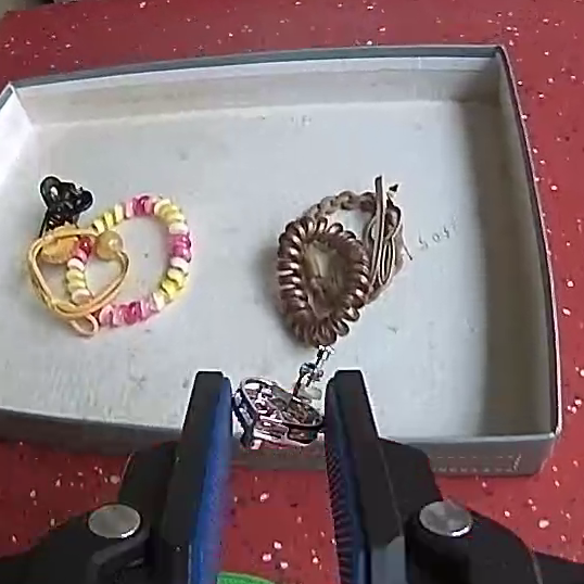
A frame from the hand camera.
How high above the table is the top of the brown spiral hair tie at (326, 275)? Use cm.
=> It reaches 2.2 cm.
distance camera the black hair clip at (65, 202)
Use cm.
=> Somewhere near 31.5 cm.
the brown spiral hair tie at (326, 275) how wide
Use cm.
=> Something like 4.7 cm.
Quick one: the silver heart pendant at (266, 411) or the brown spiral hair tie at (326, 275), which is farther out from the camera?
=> The brown spiral hair tie, by depth.
